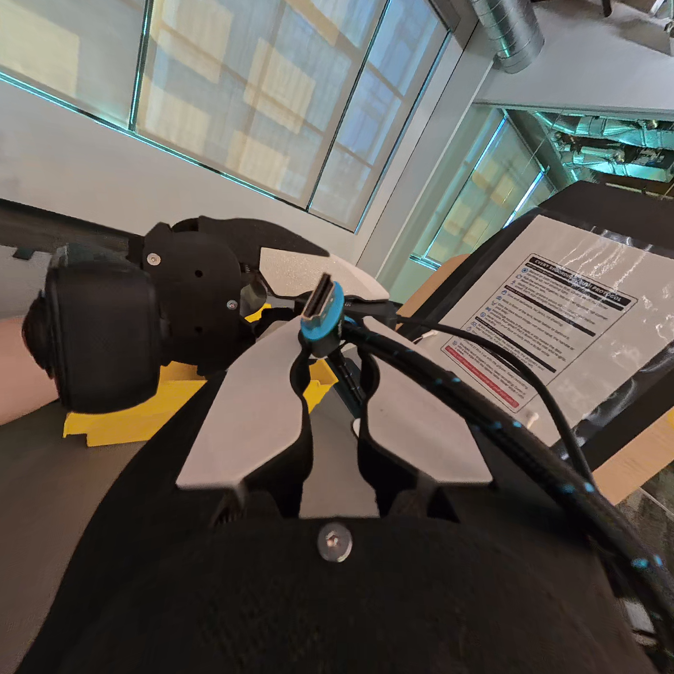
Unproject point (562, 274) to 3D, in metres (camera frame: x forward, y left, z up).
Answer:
(0.368, -0.283, 0.080)

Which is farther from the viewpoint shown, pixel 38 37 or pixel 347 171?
pixel 347 171

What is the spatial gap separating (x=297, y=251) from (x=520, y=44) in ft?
11.815

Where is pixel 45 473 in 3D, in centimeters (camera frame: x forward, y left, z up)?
(27.2, 26.8, -12.5)

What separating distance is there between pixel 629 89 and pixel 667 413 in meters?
3.073

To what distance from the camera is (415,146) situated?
3.257 meters

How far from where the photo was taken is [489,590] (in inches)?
1.76

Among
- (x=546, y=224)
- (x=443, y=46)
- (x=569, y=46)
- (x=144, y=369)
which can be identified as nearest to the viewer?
(x=144, y=369)

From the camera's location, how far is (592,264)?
352 mm

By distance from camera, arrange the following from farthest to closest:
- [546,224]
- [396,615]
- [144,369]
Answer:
1. [546,224]
2. [144,369]
3. [396,615]

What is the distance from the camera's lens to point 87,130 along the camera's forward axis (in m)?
1.984

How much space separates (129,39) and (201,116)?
20.35 inches

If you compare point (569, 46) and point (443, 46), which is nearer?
point (569, 46)

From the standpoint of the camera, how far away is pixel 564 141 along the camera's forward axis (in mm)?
3402

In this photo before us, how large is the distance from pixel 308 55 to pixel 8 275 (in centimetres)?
294.1

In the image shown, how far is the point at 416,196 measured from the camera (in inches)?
126.38

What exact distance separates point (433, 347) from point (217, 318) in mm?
344

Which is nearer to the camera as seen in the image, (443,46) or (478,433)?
(478,433)

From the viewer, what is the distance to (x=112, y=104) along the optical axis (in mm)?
2016

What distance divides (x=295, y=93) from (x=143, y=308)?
3193 millimetres

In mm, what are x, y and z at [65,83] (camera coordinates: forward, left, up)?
(1862, 1717, 1607)

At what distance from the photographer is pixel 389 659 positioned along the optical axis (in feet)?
0.127

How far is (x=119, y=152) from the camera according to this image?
212.5 centimetres
